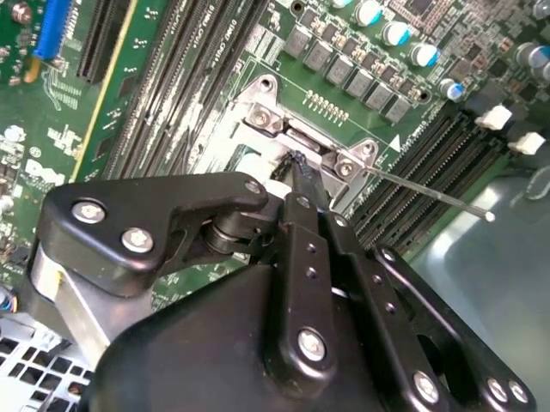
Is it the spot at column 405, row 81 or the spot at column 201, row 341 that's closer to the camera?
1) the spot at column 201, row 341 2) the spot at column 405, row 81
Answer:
1
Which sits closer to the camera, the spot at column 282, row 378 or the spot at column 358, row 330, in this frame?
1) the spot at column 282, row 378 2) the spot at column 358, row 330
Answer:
1
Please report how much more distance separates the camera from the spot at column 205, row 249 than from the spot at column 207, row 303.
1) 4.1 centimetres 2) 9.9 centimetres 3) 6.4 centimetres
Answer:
1
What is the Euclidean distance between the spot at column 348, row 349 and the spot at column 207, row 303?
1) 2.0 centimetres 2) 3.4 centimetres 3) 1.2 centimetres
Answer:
2
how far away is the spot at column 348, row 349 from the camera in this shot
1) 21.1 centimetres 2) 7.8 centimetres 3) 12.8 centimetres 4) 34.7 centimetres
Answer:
2
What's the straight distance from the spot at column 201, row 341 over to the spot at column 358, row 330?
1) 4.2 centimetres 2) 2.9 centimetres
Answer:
1
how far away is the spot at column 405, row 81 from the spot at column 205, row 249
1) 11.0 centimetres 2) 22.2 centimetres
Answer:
1
